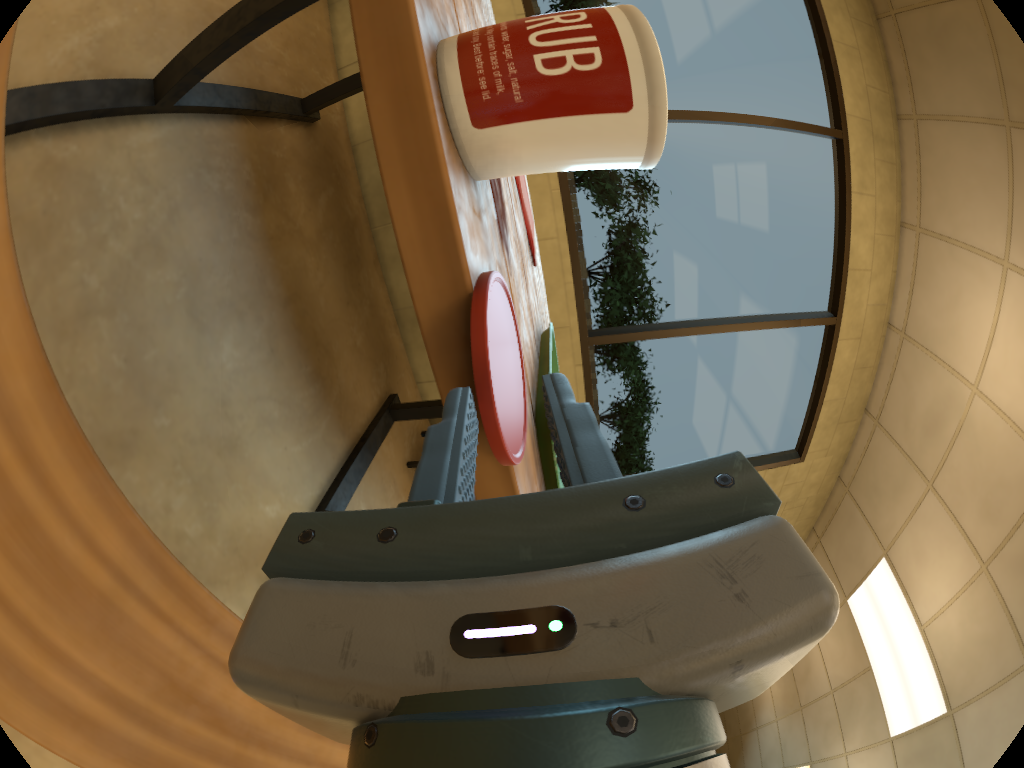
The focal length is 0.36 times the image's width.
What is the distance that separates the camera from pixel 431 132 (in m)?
0.16

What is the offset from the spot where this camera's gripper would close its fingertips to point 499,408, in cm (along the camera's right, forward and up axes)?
(-0.6, 4.9, -0.7)

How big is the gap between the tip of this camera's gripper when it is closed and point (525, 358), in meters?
0.24

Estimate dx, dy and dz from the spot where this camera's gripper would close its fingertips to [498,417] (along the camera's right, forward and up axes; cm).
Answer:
(-0.6, 3.6, -1.1)

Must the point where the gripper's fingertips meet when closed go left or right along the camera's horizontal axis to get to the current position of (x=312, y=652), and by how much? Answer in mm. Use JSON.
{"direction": "left", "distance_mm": 31}

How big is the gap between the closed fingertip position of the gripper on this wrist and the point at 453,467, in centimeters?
6.0

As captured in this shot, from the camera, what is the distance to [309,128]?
100.3 cm

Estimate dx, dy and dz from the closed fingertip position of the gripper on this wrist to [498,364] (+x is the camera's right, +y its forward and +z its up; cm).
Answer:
(-0.7, 5.9, 1.9)

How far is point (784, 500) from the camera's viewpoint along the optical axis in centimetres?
209.9

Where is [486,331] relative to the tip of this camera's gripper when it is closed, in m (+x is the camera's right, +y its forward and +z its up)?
(-0.012, 0.030, 0.035)

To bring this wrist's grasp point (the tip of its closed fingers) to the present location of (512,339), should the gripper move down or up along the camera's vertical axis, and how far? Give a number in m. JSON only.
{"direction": "up", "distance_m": 0.042}

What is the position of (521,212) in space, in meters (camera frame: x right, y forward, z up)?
(0.015, 0.557, 0.277)

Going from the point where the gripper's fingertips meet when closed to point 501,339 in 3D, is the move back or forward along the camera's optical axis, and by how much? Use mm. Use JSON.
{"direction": "forward", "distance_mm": 77}

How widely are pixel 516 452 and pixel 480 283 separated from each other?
115 mm

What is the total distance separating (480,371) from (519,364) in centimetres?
11.8

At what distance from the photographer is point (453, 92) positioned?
164 mm

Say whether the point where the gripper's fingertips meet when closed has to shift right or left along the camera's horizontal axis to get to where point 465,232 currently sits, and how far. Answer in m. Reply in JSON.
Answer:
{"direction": "left", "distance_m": 0.026}

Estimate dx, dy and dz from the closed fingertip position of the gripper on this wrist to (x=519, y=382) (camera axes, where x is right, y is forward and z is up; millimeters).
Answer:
(7, 133, 8)

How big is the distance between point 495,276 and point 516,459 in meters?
0.12

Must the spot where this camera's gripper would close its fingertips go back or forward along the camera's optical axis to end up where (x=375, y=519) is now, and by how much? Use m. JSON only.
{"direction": "back", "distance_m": 0.090}
